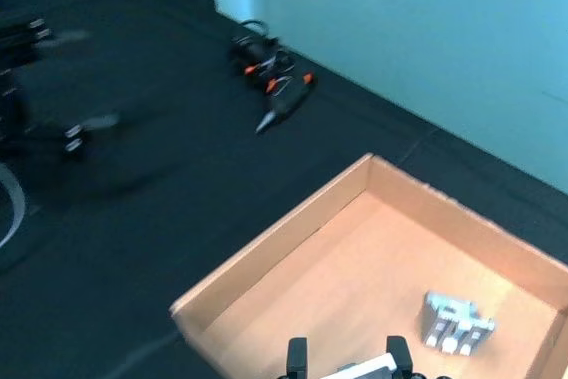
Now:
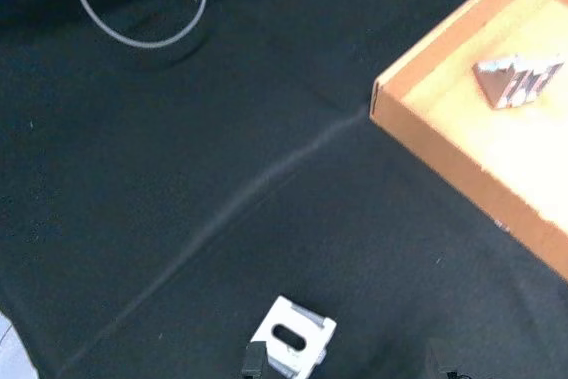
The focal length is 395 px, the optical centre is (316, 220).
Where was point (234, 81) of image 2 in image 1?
[44, 301]
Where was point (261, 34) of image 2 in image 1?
[89, 248]
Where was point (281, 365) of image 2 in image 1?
out of view
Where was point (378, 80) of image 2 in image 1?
[174, 306]
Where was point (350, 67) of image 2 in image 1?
[174, 281]
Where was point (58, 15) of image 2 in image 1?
out of view
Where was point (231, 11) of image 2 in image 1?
[65, 225]
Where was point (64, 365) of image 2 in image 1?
out of view
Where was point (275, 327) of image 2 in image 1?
out of view
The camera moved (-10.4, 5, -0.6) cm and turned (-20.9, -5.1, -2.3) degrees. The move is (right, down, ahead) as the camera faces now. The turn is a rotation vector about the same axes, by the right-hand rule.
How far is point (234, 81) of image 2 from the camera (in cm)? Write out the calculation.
Match in image 1: (44, 301)
Lens distortion: small
Without the rotation = (44, 301) rotated by (20.9, 5.1, 2.3) degrees = (94, 145)
Shift in x = 94 - 234 = -140 px
Pixels from centre = 94 - 316 = -222 px
Depth = (focal length · move right - pixels from centre · move ahead) / shift = (395 · (-10.4) - (-222) · (-0.6)) / (-140) = (-4108 - 133.2) / (-140) = -4241.2 / (-140) = 30.3 cm
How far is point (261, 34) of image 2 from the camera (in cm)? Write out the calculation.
Match in image 1: (89, 248)
Lens distortion: small
Without the rotation = (89, 248) rotated by (20.9, 5.1, 2.3) degrees = (127, 94)
Shift in x = 127 - 261 = -134 px
Pixels from centre = 127 - 316 = -189 px
Depth = (focal length · move right - pixels from centre · move ahead) / shift = (395 · (-10.4) - (-189) · (-0.6)) / (-134) = (-4108 - 113.4) / (-134) = -4221.4 / (-134) = 31.5 cm
